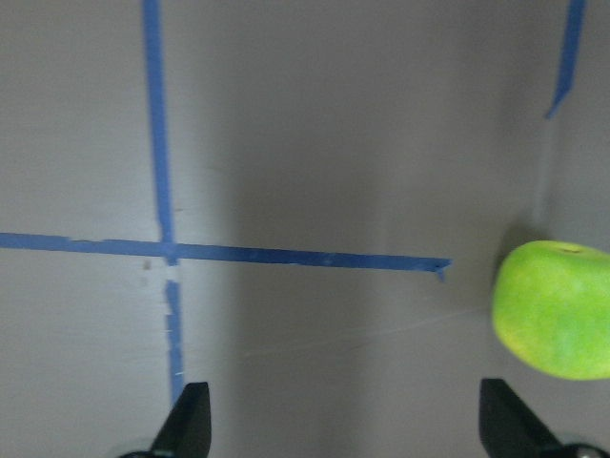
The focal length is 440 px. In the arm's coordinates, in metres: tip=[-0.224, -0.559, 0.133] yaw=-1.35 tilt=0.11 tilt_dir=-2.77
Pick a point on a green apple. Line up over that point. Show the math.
Green apple: at (551, 291)
Spot straight below the gripper: (323, 271)
Offset right in the image ≈ 0.121 m
Offset up in the image ≈ 0.002 m
Image right, in the arm's axes = (cos(yaw), sin(yaw)) = (cos(-1.35), sin(-1.35)) = (0.219, -0.976)
Image up, in the arm's axes = (-sin(yaw), cos(yaw)) = (0.976, 0.219)
Move = offset right × image right + offset up × image up = 0.121 × (0.219, -0.976) + 0.002 × (0.976, 0.219) = (0.028, -0.118) m
Target = tip + move = (-0.224, -0.559) + (0.028, -0.118) = (-0.196, -0.677) m
Length of the move = √(0.028² + (-0.118)²) = 0.121 m
Lined up before moving (within 0.02 m)? 0.121 ≥ 0.02, so no
